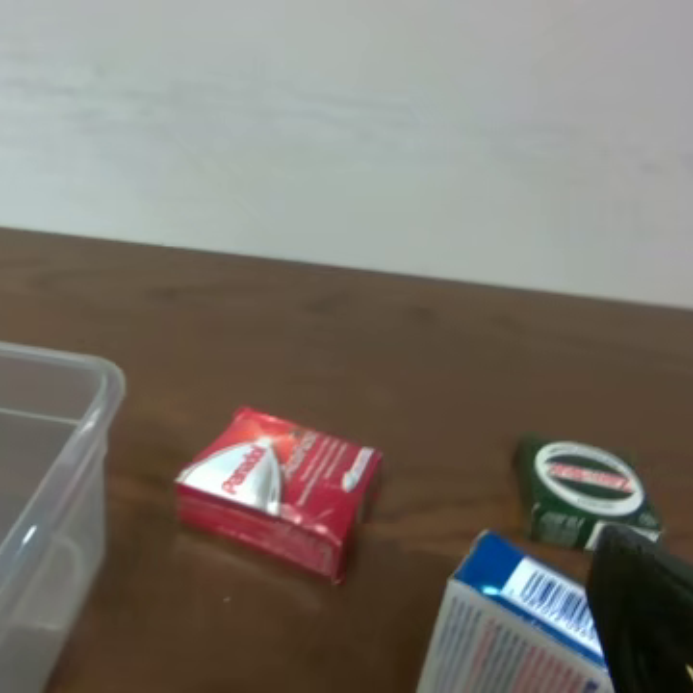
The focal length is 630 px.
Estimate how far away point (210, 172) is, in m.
0.567
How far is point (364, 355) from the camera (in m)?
0.473
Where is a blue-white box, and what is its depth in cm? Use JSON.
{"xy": [528, 616], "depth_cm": 18.4}
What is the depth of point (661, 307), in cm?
59.5
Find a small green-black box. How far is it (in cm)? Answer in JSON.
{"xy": [590, 489], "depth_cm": 32.5}
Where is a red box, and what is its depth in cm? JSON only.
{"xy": [276, 487], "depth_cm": 29.8}
